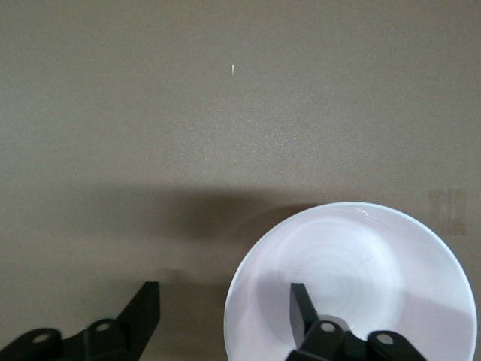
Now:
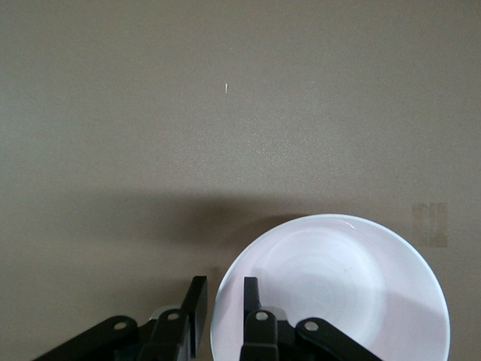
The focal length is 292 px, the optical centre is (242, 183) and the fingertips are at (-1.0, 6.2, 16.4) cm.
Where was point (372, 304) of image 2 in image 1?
[389, 297]
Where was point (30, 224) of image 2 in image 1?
[30, 214]
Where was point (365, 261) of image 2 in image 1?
[383, 252]
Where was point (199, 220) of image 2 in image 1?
[206, 210]
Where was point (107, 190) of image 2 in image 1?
[109, 178]
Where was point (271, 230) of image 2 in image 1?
[285, 220]
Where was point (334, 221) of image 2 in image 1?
[350, 210]
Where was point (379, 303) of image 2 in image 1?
[396, 297]
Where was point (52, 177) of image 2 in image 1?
[52, 165]
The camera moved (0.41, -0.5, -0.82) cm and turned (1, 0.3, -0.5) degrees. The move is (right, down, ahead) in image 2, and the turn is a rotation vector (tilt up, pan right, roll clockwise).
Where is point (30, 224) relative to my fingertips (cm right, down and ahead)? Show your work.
In image 1: (30, 214)
Lens distortion: small
Corrected for the turn = (30, 214) rotated by (-1, -0.3, 0.5) degrees = (27, 217)
Shift in y = 217 - 224 = -7 px, too small to triangulate
Depth by eye ≈ 18.7 cm
Right of the camera ≈ -13.8 cm
Down from the camera ≈ 2.6 cm
From the fingertips = (right, down, depth) - fingertips = (-13.8, 2.6, 18.7) - (-1.0, 6.2, 16.4) = (-12.8, -3.6, 2.3) cm
Between the fingers? no
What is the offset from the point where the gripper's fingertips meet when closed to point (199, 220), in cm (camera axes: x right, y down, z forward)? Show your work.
In image 1: (206, 210)
Lens distortion: small
Corrected for the turn = (206, 210) rotated by (-1, -0.3, 0.5) degrees = (204, 215)
Shift in x = 204 - 199 = 5 px, too small to triangulate
Depth by eye ≈ 18.6 cm
Right of the camera = (x - centre x) * depth / focal length = (199 - 242) * 18.6 / 292 = -2.7 cm
Down from the camera = (y - centre y) * depth / focal length = (220 - 183) * 18.6 / 292 = 2.4 cm
From the fingertips = (right, down, depth) - fingertips = (-2.7, 2.4, 18.6) - (-1.0, 6.2, 16.4) = (-1.7, -3.8, 2.2) cm
Between the fingers? no
